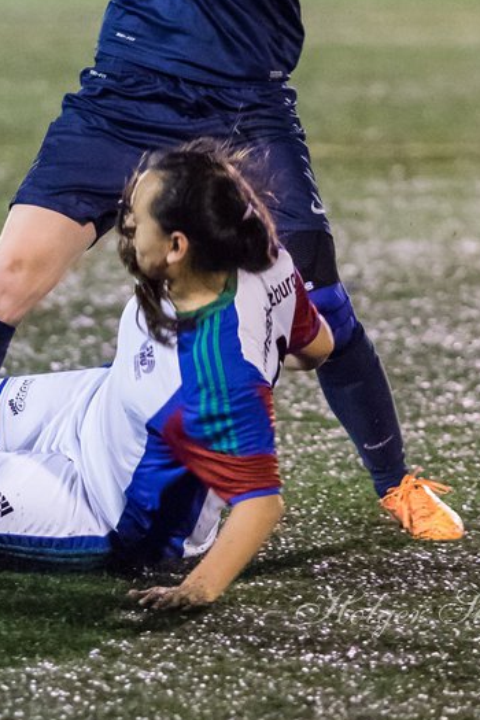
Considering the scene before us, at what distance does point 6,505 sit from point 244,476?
2.16ft

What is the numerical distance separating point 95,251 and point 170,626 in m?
7.93

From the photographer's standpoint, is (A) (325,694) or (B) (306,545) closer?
(A) (325,694)

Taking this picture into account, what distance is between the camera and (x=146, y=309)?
838 cm

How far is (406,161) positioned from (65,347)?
22.4 feet

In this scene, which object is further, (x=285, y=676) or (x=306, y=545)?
(x=306, y=545)

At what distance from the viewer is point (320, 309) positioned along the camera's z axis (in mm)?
9394

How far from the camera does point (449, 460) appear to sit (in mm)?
10714

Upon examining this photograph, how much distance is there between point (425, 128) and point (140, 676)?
14240 mm

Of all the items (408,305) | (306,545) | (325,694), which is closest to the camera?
(325,694)

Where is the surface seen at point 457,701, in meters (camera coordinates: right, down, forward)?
(0.35, 0.55, 7.57)

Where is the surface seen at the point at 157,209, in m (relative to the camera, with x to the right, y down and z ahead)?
(-0.15, -0.27, 8.27)

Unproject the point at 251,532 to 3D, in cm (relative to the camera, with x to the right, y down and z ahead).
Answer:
(2, 30, 801)

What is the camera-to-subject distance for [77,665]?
7.78 metres

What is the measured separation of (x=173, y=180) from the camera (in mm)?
8259

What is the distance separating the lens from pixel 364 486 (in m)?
10.3

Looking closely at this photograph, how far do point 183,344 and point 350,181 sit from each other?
1030cm

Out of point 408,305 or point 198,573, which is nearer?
point 198,573

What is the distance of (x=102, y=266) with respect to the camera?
15.7 m

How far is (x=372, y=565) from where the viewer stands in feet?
29.9

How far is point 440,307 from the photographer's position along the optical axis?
14057mm

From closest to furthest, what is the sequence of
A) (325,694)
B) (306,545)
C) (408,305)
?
(325,694) < (306,545) < (408,305)

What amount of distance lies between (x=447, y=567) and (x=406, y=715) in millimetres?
1747
